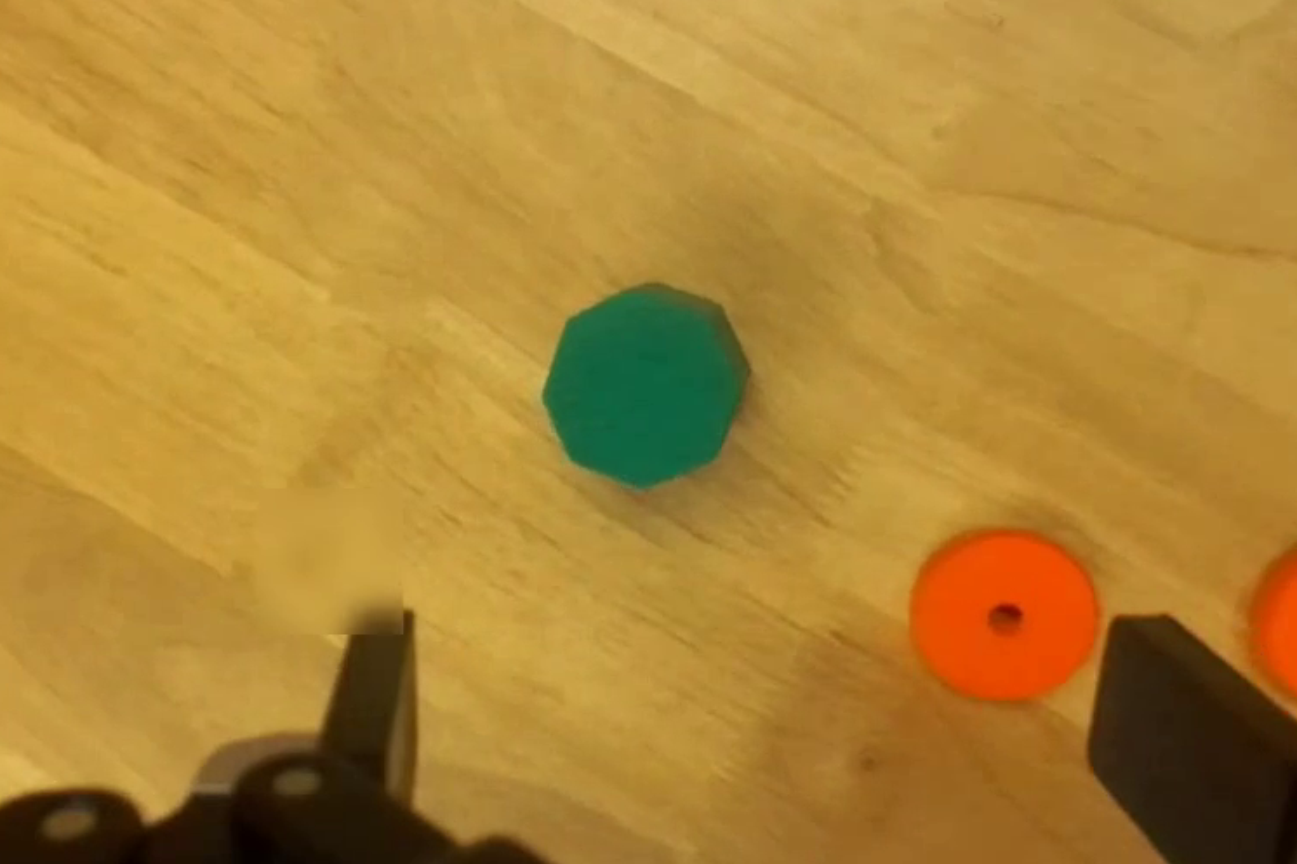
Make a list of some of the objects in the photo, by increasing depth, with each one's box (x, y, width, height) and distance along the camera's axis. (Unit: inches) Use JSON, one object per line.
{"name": "green octagonal block", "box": [542, 283, 207, 205], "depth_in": 9.7}
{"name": "orange round object", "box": [909, 530, 192, 171], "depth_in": 10.8}

